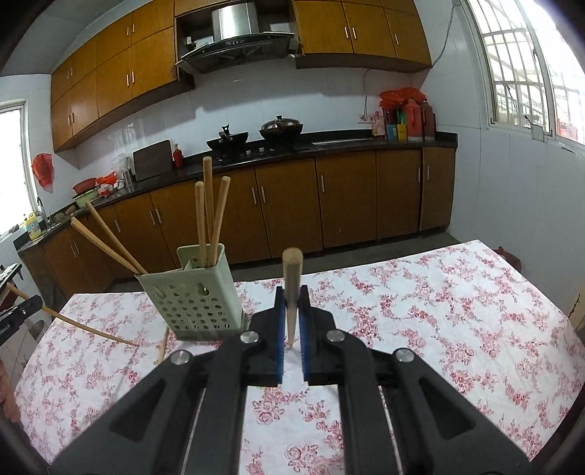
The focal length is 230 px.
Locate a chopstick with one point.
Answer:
(292, 278)

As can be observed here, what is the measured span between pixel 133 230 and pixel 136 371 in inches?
58.77

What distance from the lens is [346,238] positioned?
1.570m

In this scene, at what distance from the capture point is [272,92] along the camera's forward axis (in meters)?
1.558

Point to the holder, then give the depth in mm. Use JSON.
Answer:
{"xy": [194, 292], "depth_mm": 267}

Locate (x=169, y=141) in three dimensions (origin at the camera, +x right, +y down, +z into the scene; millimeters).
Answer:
(-1071, -853, 1635)

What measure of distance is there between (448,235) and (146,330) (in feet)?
6.743

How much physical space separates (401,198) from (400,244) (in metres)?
0.366

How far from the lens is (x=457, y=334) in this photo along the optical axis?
24.7 cm

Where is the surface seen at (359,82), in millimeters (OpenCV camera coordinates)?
(588, -1356, 1549)

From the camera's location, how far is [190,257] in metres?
0.307

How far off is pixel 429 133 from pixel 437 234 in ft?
2.797

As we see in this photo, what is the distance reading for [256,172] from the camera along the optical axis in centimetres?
131.1

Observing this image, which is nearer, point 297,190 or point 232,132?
point 297,190

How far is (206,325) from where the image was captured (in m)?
0.302

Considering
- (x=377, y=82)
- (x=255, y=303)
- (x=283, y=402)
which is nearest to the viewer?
(x=283, y=402)

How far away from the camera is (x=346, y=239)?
157.7cm

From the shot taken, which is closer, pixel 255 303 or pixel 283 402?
pixel 283 402

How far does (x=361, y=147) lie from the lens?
4.243 feet
